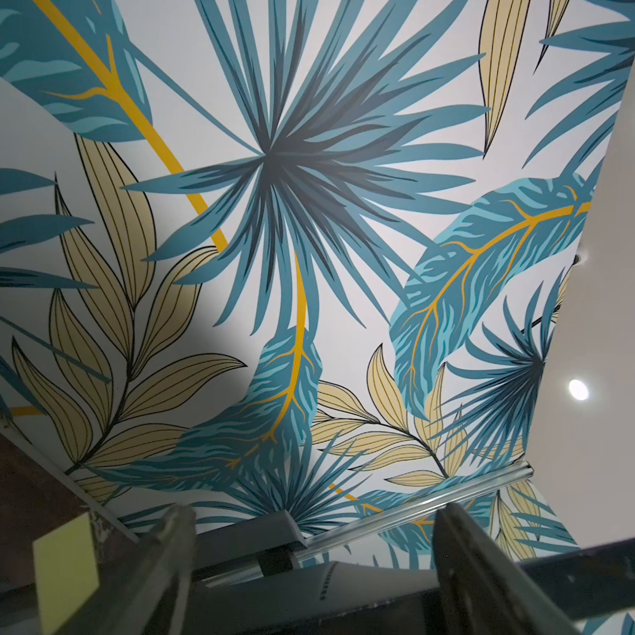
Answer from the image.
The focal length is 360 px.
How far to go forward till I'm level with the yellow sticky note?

1.2 cm.

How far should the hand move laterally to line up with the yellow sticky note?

8.6 cm to the left.

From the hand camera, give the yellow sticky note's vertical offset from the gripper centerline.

3.4 cm down.

